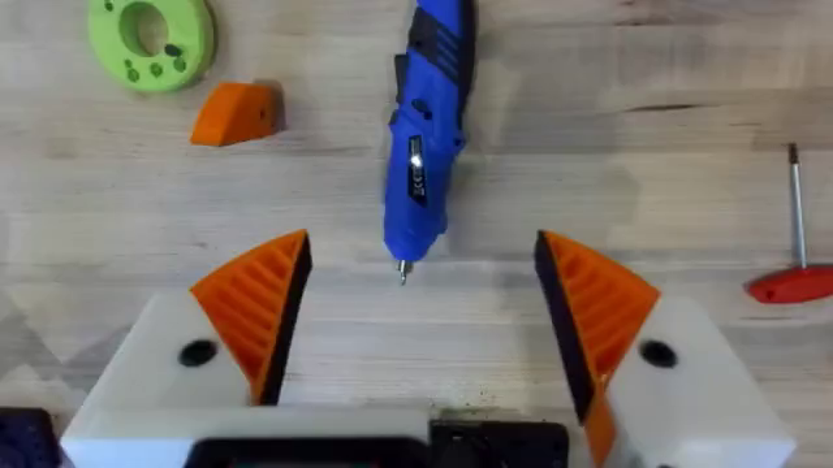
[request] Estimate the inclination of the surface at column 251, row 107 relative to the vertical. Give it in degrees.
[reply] 3
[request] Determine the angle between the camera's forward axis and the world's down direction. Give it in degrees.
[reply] 17
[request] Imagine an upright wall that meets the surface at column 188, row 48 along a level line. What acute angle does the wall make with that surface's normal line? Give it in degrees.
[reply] 4
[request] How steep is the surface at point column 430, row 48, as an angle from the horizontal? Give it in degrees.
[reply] 12
